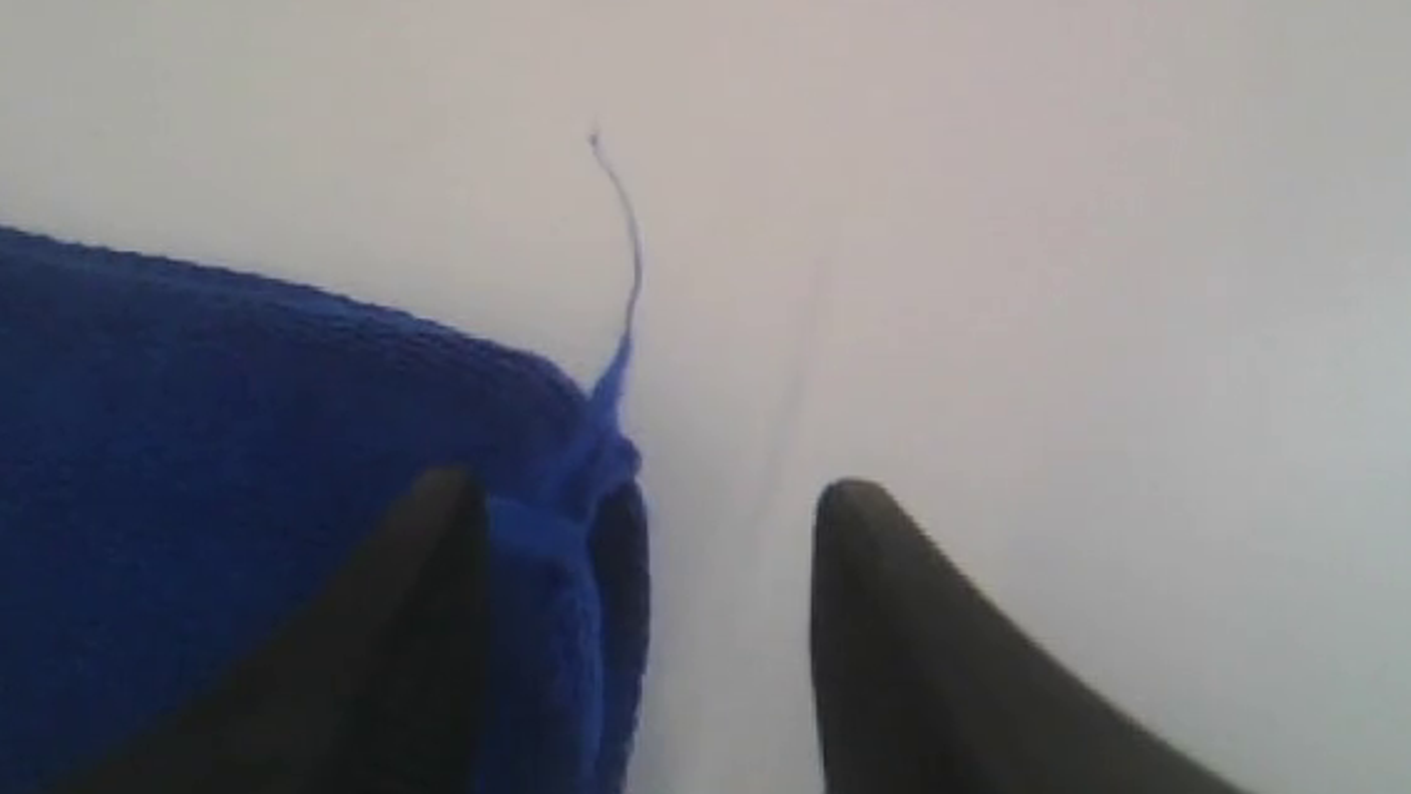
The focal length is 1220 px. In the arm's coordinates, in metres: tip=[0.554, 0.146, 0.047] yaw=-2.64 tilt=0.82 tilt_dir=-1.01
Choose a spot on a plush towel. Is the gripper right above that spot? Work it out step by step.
Plush towel: pixel (120, 456)
Spot straight below the gripper: (654, 639)
Offset right in the picture ≈ -0.069 m
Offset up in the picture ≈ 0.021 m
Picture right, in the arm's axes = (cos(yaw), sin(yaw)) = (cos(-2.64), sin(-2.64)) = (-0.877, -0.481)
Picture up, in the arm's axes = (-sin(yaw), cos(yaw)) = (0.481, -0.877)
Move = offset right × picture right + offset up × picture up = -0.069 × (-0.877, -0.481) + 0.021 × (0.481, -0.877) = (0.071, 0.015) m
Target = tip + move = (0.554, 0.146) + (0.071, 0.015) = (0.625, 0.161) m
Length of the move = √(0.071² + 0.015²) = 0.073 m
Lined up (within 0.02 m)? 0.073 ≥ 0.02, so no
